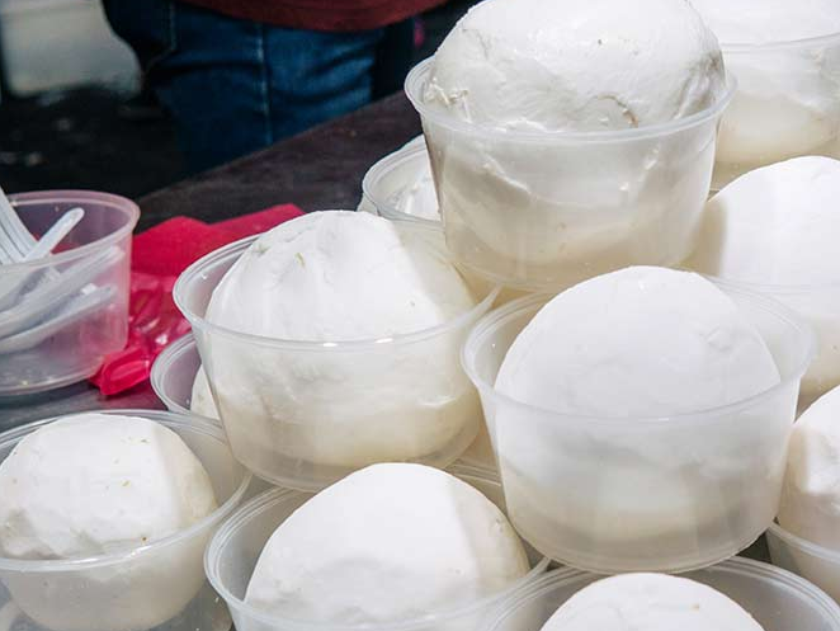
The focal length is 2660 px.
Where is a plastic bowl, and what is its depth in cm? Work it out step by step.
Position in the image: (643, 457)
Endpoints: (500, 465), (786, 450)
Span in pixels = sqrt((786 - 500)^2 + (465 - 450)^2) = 286 px
Physical span: about 12.5 cm
Distance from the camera = focal length * physical span / span in pixels = 2660 * 12.5 / 286 = 116.3 cm
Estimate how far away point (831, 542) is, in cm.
120.7
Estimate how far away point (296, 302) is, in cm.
122.8
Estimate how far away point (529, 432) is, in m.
1.16
